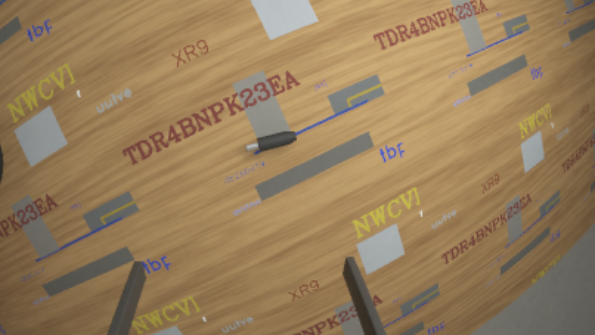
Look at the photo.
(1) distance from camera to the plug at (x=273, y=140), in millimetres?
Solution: about 270 mm
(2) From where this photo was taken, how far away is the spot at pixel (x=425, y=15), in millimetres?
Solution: about 294 mm
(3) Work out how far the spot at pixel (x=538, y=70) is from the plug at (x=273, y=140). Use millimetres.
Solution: about 351 mm
